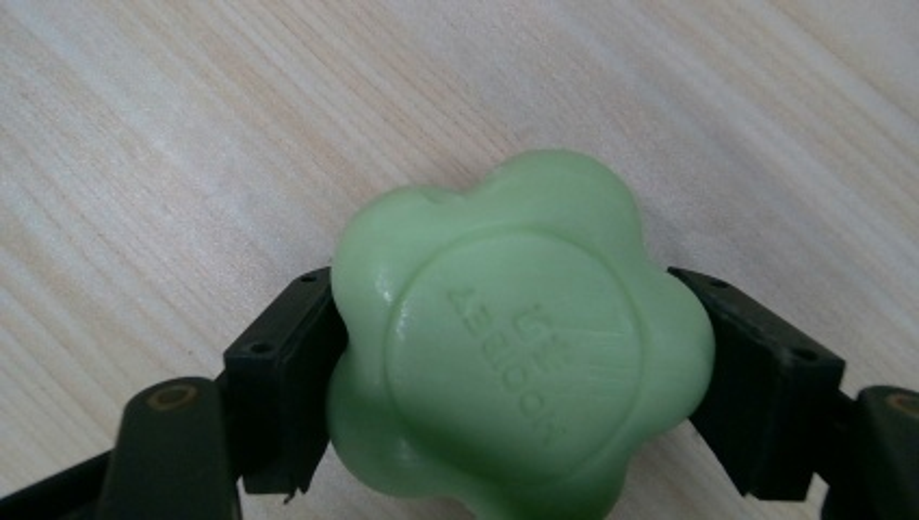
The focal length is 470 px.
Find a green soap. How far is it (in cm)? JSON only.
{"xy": [527, 358], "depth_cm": 6.1}
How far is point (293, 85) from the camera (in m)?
0.10
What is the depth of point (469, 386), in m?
0.06
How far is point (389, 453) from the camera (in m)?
0.07
